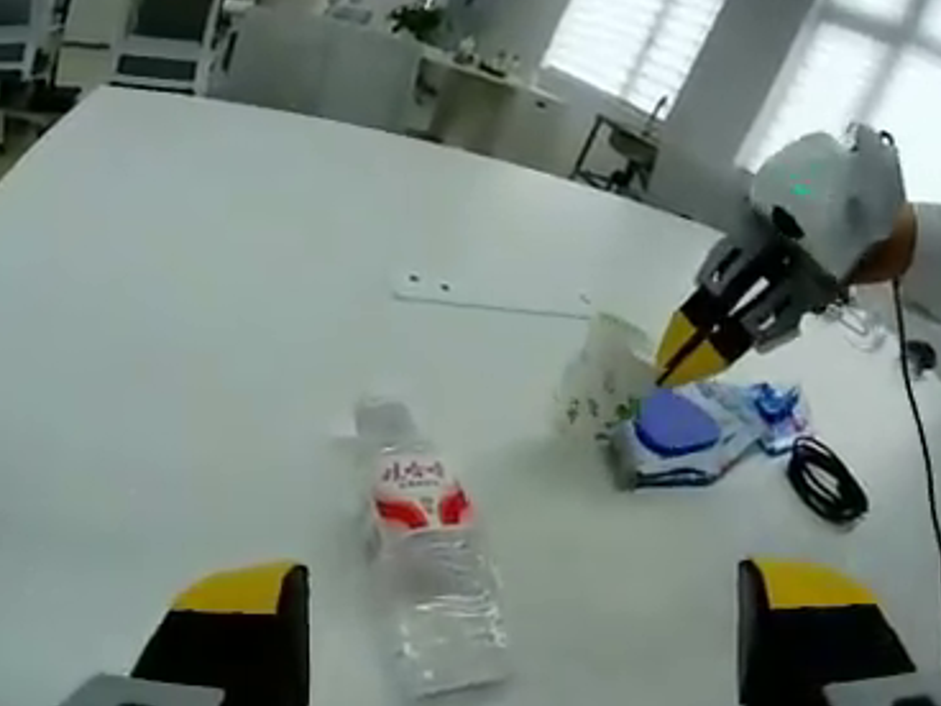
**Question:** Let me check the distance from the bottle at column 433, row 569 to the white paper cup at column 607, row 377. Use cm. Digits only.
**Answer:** 17.6

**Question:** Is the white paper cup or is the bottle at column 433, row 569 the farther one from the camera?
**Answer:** white paper cup

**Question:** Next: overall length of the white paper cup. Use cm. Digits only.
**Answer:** 8.4

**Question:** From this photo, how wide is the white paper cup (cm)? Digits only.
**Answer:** 5.4

